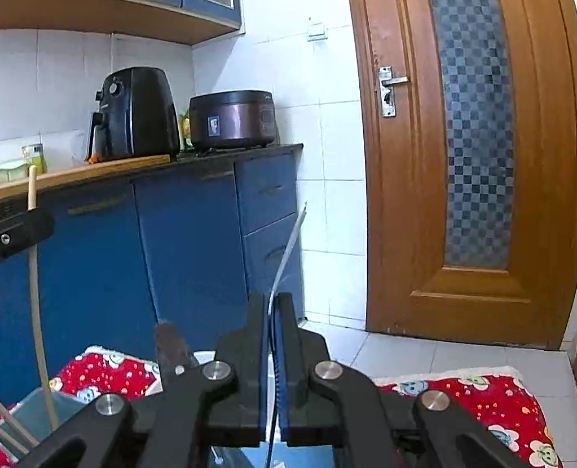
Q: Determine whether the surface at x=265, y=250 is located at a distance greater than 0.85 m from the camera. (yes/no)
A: Yes
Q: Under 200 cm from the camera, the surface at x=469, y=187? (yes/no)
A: Yes
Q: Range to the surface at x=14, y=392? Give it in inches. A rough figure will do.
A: Approximately 18 in
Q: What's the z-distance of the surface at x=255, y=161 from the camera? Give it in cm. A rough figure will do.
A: Approximately 111 cm
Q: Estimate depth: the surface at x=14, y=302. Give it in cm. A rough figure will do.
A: Approximately 47 cm
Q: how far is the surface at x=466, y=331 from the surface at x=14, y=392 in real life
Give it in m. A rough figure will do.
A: Approximately 1.43 m
